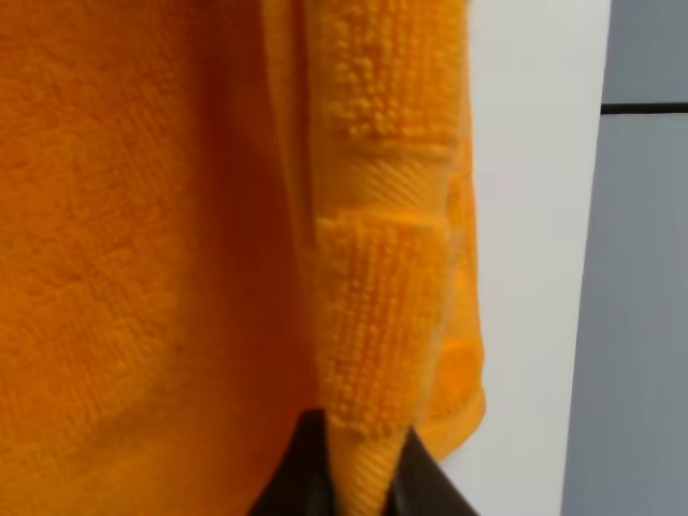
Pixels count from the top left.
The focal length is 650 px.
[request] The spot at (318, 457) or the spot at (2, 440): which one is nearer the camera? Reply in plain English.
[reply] Closer: the spot at (318, 457)
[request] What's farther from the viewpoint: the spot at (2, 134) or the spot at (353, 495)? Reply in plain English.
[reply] Probably the spot at (2, 134).
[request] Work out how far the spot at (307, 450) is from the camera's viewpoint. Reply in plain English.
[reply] The camera is 9.6cm from the spot at (307, 450).
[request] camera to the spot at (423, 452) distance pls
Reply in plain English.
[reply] That's 9.6cm.
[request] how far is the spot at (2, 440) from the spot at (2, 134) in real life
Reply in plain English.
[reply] roughly 5.8cm
